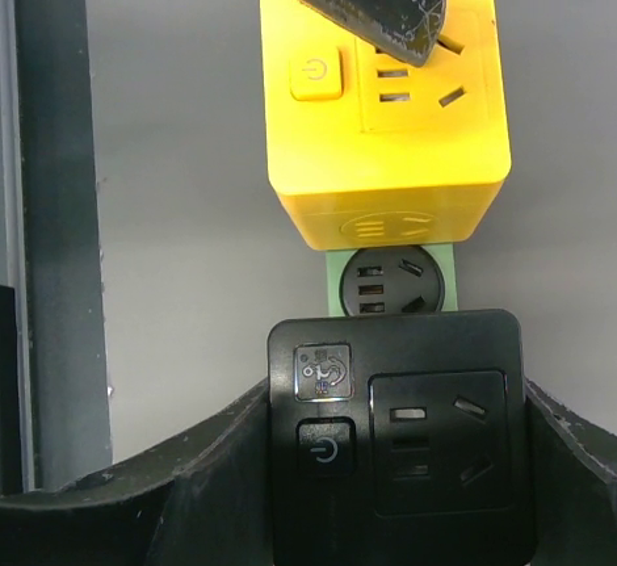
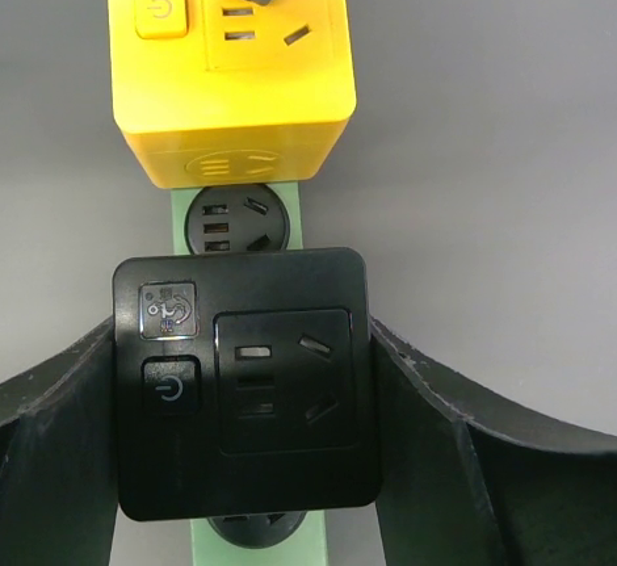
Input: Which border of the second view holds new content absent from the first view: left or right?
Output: Right
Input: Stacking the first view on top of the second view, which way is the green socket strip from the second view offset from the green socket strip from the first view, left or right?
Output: Left
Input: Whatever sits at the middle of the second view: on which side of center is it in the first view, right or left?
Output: Right
